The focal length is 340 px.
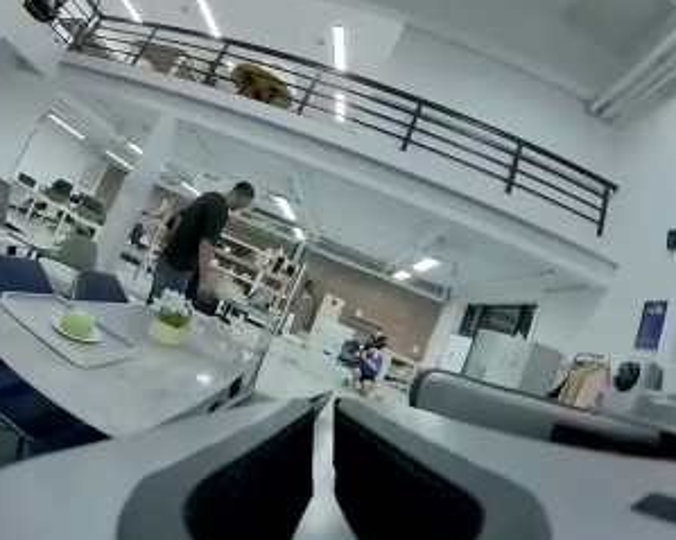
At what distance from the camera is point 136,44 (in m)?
3.976

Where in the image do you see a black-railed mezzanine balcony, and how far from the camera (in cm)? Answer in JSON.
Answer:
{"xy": [392, 125], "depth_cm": 375.2}

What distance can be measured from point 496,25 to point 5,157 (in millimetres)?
8210

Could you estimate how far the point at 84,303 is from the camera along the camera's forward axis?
3.785 ft

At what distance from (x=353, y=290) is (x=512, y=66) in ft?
16.454

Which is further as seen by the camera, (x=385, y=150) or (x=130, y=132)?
(x=130, y=132)

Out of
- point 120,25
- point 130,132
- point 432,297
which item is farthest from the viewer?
point 432,297

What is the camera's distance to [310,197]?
5383 mm

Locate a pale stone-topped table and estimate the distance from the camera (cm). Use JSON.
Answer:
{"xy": [168, 373], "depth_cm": 98.4}

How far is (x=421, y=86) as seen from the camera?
3904 mm

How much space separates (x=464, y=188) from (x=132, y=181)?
3.716 m

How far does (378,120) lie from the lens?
3.763m

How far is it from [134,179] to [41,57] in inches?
109.07

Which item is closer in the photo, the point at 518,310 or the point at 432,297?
the point at 518,310

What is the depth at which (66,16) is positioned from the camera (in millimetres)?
3786

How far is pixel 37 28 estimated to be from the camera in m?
3.055

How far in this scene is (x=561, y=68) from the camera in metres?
3.795

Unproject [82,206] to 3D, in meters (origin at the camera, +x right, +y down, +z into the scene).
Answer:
(-5.817, -1.357, 6.564)

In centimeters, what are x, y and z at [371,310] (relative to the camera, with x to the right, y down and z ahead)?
(70.9, 85.7, 715.5)
